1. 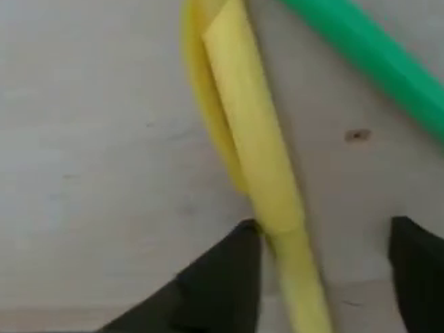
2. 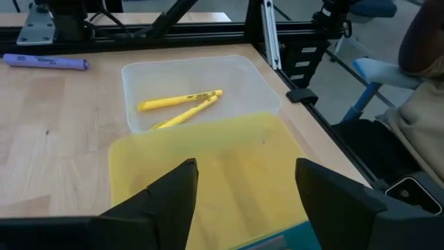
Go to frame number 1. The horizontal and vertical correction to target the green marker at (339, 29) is 0 centimeters right and 5 centimeters up.
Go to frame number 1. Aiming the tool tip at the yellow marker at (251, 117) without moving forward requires 2 centimeters left and 3 centimeters up.
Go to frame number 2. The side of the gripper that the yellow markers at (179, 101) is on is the left.
